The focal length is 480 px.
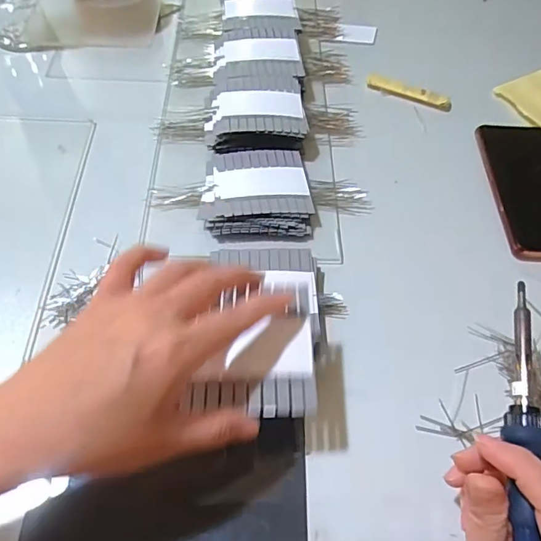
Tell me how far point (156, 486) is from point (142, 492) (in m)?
0.010

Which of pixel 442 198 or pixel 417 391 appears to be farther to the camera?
pixel 442 198

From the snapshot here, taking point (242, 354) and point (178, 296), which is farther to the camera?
point (242, 354)

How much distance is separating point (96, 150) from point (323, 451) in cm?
33.7

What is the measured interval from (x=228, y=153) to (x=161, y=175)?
2.59 inches

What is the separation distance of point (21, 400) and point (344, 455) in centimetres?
20.7

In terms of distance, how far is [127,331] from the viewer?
235 millimetres

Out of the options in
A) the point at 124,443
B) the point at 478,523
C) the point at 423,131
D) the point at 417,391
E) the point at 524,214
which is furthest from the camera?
the point at 423,131

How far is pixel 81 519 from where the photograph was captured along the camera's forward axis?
31.9 centimetres

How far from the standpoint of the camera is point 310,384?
0.932ft

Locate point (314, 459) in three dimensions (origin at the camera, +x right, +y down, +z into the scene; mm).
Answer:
(29, 126, 320)

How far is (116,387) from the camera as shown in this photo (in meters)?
0.215

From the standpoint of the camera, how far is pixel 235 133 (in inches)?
17.29

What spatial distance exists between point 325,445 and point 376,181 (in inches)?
9.93

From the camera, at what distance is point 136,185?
437 mm

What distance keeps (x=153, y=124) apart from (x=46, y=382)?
1.073ft

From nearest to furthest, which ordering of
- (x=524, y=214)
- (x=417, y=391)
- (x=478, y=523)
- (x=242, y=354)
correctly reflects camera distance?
(x=478, y=523)
(x=242, y=354)
(x=417, y=391)
(x=524, y=214)

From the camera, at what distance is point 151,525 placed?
33.9cm

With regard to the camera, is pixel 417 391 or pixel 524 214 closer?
pixel 417 391

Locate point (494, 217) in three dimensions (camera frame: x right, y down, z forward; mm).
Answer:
(203, -48, 435)

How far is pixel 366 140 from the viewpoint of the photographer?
19.20 inches

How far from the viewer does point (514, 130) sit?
48.9cm

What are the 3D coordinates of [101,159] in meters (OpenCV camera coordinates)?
(-0.157, -0.103, 0.447)
